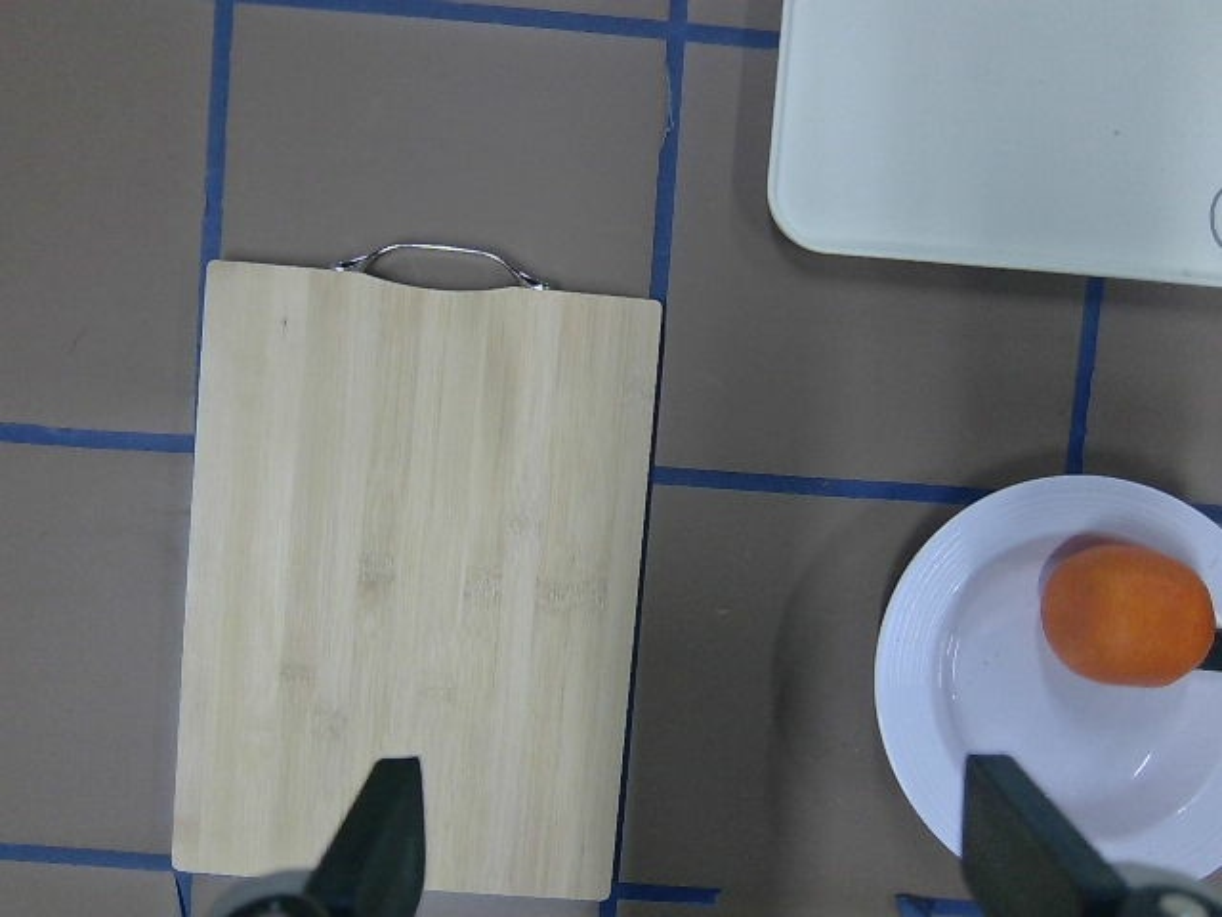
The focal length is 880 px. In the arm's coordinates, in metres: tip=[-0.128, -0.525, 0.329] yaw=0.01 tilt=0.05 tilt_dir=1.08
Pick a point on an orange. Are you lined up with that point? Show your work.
Orange: pixel (1127, 612)
Going straight down, the gripper lands at: (625, 532)
Offset right in the image: about 0.249 m
Offset up in the image: about -0.038 m
Image right, in the arm's axes = (cos(yaw), sin(yaw)) = (cos(0.01), sin(0.01)) = (1.000, 0.010)
Image up, in the arm's axes = (-sin(yaw), cos(yaw)) = (-0.010, 1.000)
Move = offset right * image right + offset up * image up = 0.249 * (1.000, 0.010) + (-0.038) * (-0.010, 1.000) = (0.249, -0.036) m
Goal = tip + move = (-0.128, -0.525) + (0.249, -0.036) = (0.121, -0.561) m
Distance to move = sqrt(0.249^2 + (-0.036)^2) = 0.252 m
Lined up (within 0.02 m)? 0.252 >= 0.02, so no
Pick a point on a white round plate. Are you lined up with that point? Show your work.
White round plate: pixel (969, 679)
Going straight down, the gripper lands at: (625, 532)
Offset right in the image: about 0.191 m
Offset up in the image: about -0.087 m
Image right, in the arm's axes = (cos(yaw), sin(yaw)) = (cos(0.01), sin(0.01)) = (1.000, 0.010)
Image up, in the arm's axes = (-sin(yaw), cos(yaw)) = (-0.010, 1.000)
Move = offset right * image right + offset up * image up = 0.191 * (1.000, 0.010) + (-0.087) * (-0.010, 1.000) = (0.192, -0.085) m
Goal = tip + move = (-0.128, -0.525) + (0.192, -0.085) = (0.064, -0.610) m
Distance to move = sqrt(0.192^2 + (-0.085)^2) = 0.210 m
Lined up (within 0.02 m)? 0.210 >= 0.02, so no
